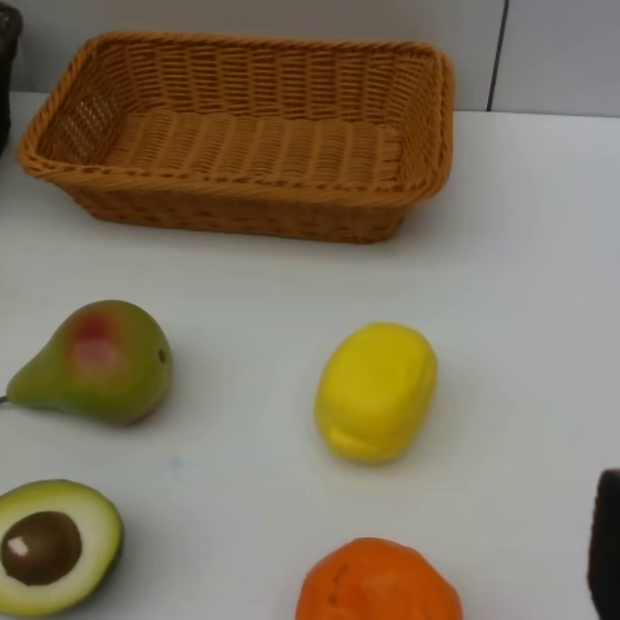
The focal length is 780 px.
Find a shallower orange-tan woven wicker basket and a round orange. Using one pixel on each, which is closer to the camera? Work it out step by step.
Shallower orange-tan woven wicker basket: at (240, 208), depth ≈ 53.4 cm
Round orange: at (380, 593), depth ≈ 33.5 cm
Comparison: 33.5 < 53.4
Answer: round orange
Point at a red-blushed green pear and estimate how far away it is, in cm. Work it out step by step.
Pixel: (94, 366)
Edges: (42, 348), (172, 372)
Apparent size = √((172 − 42)² + (372 − 348)²) = 132 px
True size ≈ 7.6 cm
Depth = focal length × true size ÷ apparent size = 780 × 7.6 ÷ 132 = 44.9 cm
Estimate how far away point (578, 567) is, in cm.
39.0
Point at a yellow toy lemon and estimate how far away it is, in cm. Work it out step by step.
Pixel: (375, 392)
Edges: (353, 459), (397, 325)
Apparent size = √((397 − 353)² + (459 − 325)²) = 141 px
True size ≈ 7.8 cm
Depth = focal length × true size ÷ apparent size = 780 × 7.8 ÷ 141 = 43.1 cm
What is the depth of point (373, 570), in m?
0.34
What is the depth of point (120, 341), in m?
0.43
